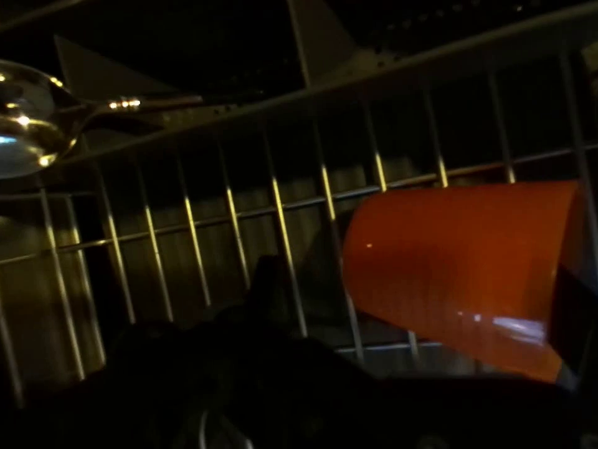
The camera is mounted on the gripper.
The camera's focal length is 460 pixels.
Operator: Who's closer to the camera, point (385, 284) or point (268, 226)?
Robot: point (385, 284)
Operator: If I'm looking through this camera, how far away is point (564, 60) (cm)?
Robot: 20.2 centimetres
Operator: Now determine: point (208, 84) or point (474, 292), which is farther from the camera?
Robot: point (208, 84)
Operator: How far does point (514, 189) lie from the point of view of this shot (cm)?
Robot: 16.7 centimetres
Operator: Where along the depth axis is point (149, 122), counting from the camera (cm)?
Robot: 19.2 centimetres
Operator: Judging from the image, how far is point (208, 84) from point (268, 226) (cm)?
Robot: 8.5 centimetres
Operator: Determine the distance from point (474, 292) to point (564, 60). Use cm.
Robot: 12.1 centimetres
